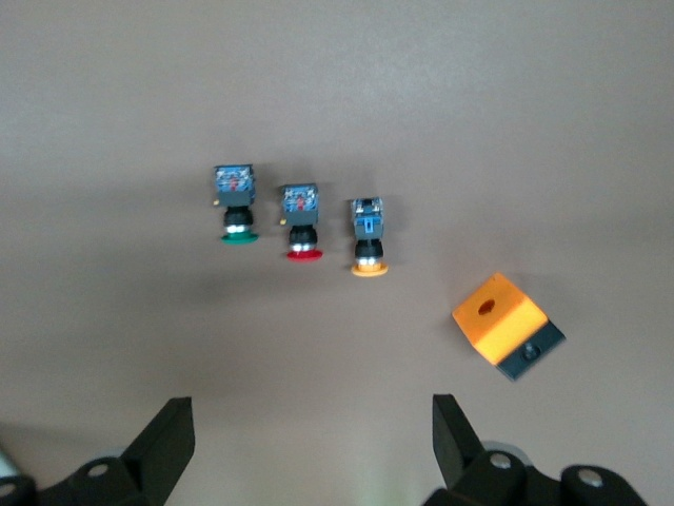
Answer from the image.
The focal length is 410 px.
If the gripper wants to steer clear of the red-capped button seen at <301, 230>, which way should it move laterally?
Right
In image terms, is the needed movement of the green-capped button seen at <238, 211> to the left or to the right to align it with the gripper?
Right
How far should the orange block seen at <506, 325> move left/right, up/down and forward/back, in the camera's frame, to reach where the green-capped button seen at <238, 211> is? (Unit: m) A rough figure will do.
Left: 0.26 meters, up: 0.11 meters, forward: 0.01 meters
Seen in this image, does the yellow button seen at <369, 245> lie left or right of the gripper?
Right
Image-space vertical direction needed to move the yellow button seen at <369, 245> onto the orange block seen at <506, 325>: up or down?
Down
